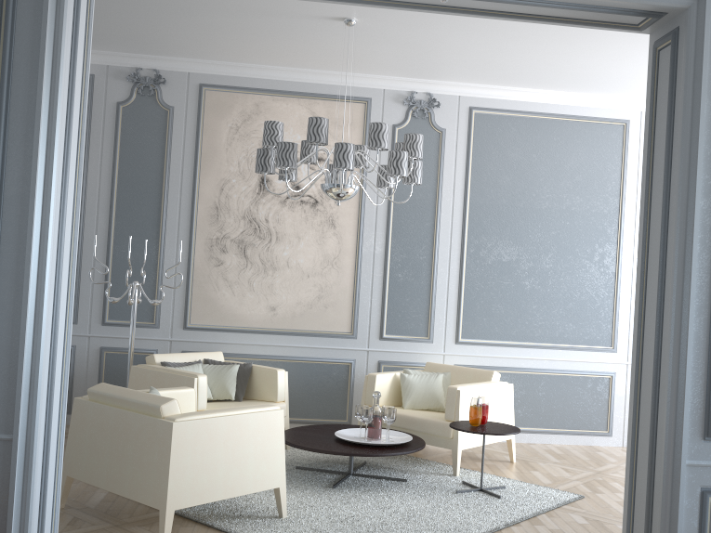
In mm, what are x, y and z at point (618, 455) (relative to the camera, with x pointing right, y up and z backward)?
(1962, -1411, -6076)

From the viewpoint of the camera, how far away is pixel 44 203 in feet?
8.46

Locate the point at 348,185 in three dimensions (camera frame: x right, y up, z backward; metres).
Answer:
(-0.04, 0.47, -4.81)

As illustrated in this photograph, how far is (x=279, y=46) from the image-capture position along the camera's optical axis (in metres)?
5.63

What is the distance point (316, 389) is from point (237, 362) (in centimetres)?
72

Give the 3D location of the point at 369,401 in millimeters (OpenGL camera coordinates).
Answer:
(96, -920, -5615)

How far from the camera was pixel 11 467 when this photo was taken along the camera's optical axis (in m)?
2.54

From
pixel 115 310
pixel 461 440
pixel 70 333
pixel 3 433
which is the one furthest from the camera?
pixel 115 310

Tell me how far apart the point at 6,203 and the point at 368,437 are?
2904 mm

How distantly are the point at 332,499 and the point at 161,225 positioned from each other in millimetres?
2684

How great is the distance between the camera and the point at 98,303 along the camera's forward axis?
6.15 m

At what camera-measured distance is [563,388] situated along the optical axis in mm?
6387

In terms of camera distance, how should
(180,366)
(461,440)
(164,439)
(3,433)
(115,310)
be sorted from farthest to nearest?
(115,310) → (180,366) → (461,440) → (164,439) → (3,433)

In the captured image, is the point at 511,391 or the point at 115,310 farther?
the point at 115,310

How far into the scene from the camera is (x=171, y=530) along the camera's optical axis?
150 inches

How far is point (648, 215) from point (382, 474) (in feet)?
8.96

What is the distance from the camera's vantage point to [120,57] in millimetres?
6143

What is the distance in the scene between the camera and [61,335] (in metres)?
2.76

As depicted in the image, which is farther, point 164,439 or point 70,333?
point 164,439

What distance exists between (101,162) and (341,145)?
98.6 inches

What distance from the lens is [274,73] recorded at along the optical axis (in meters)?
6.24

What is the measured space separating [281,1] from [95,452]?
2619 millimetres

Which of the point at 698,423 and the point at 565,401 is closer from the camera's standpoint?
the point at 698,423
